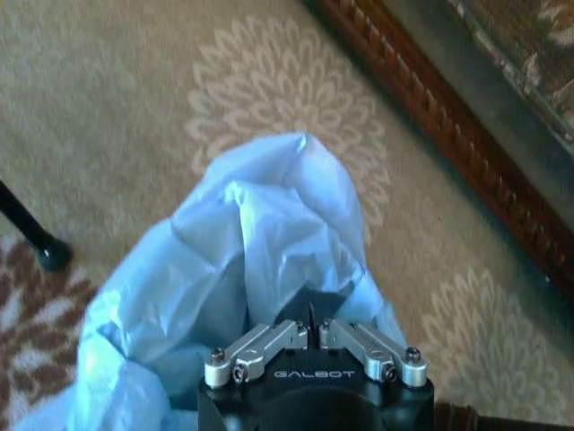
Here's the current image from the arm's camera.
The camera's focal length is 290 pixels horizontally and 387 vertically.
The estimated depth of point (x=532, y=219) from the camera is 60.3 centimeters.
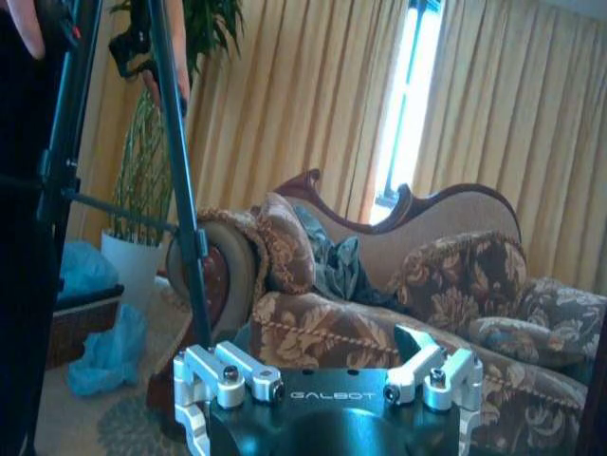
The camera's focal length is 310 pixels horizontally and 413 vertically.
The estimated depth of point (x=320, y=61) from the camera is 247.0 centimeters.
